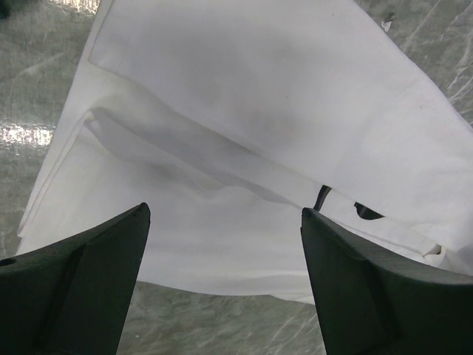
Q1. Work out how far the white cloth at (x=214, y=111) is from the camera's viewpoint. Answer in a sentence.
A1. The z-distance from the camera to the white cloth is 196 mm.

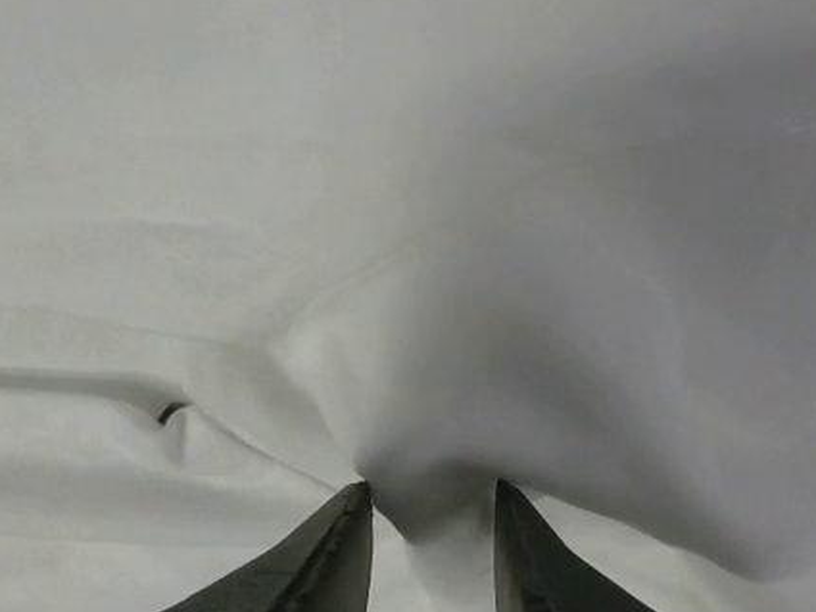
Q2. Work out how far the white cloth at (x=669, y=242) is from the camera's viewpoint. Answer in a sentence.
A2. The z-distance from the camera to the white cloth is 135 mm.

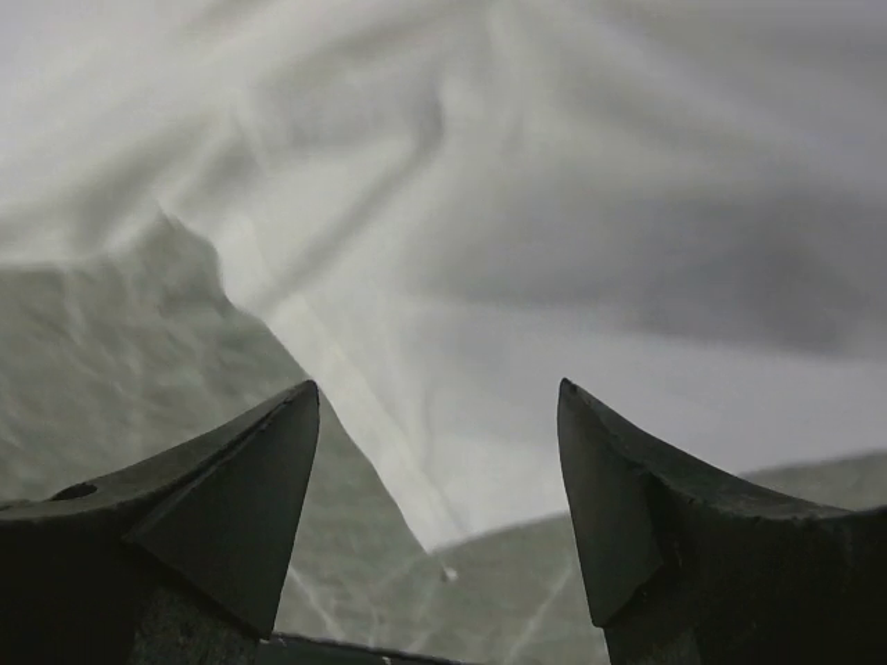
Q3. Work out how far the white cloth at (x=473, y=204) is from the camera's viewpoint. Answer in a sentence.
A3. The z-distance from the camera to the white cloth is 162 mm.

